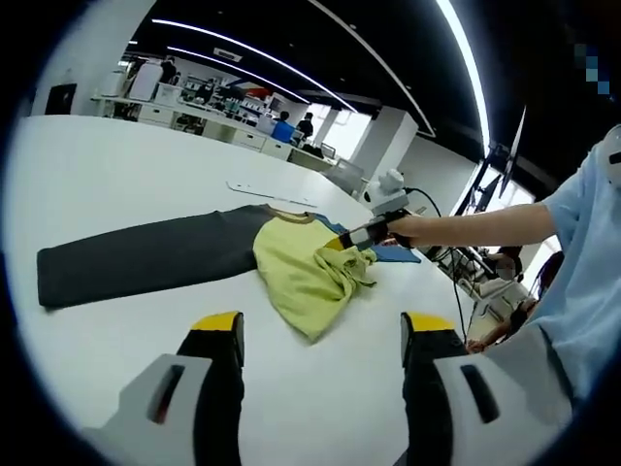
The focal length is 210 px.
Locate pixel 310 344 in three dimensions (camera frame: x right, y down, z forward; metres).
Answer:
(-0.012, 0.130, 0.202)

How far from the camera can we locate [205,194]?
37.1cm

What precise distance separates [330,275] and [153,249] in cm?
25.9

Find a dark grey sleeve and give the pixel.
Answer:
(135,260)

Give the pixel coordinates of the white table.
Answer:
(106, 166)

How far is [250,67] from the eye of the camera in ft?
15.31

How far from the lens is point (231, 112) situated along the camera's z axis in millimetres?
4655

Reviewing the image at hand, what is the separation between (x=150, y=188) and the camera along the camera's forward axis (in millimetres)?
280

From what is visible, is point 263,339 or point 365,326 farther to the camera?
point 365,326

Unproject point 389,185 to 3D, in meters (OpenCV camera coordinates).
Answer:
(0.118, -0.071, 0.333)

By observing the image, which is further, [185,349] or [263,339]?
[263,339]

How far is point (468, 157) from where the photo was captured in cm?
390.9

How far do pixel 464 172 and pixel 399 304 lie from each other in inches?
202.49

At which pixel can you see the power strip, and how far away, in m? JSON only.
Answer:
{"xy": [267, 192], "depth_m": 0.546}

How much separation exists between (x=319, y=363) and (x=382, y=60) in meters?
3.57

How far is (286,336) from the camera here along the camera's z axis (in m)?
0.20

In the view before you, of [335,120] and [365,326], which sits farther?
[335,120]

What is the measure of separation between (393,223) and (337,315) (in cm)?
18.1

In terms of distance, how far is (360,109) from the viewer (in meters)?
5.10

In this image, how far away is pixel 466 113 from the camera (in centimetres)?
250.5

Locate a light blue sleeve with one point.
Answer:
(571, 243)
